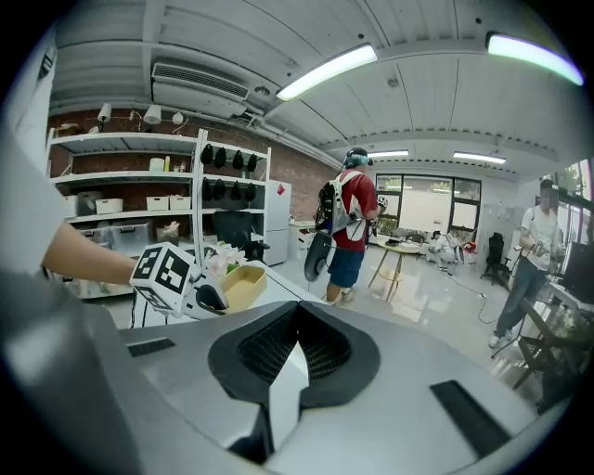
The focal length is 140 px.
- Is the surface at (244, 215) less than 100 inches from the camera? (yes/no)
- yes
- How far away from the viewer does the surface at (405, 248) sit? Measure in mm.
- Around 1660 millimetres.
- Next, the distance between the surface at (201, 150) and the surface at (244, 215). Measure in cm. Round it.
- approx 104 centimetres
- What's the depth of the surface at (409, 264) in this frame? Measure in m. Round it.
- The depth is 3.17 metres.
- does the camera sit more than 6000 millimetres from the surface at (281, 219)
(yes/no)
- no
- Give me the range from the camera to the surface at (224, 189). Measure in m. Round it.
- Roughly 1.67 metres from the viewpoint.
